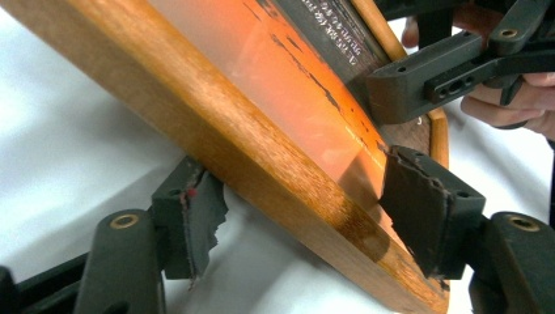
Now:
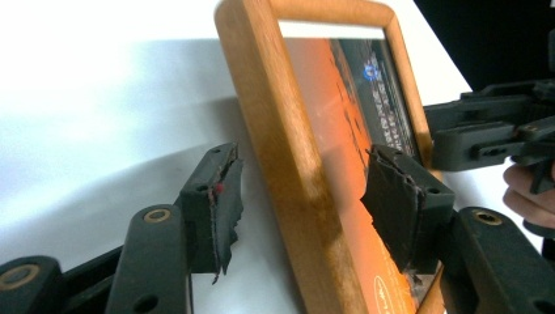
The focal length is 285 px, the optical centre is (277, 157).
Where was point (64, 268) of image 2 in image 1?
on the gripper
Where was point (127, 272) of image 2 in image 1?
on the gripper
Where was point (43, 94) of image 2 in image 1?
out of view
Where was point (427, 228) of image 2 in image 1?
on the gripper
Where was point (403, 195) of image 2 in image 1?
on the gripper
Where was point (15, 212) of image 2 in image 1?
out of view
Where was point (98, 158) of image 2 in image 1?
out of view
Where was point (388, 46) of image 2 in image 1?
out of view
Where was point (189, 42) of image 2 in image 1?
out of view
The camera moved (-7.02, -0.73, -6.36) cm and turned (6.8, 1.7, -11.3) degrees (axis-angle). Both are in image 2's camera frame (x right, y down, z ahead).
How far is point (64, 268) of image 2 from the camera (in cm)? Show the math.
Match in image 1: it moves with the camera, so can't triangulate
Depth by eye ≈ 8.5 cm
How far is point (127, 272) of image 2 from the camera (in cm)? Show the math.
Match in image 1: it moves with the camera, so can't triangulate
Depth by eye ≈ 5.3 cm
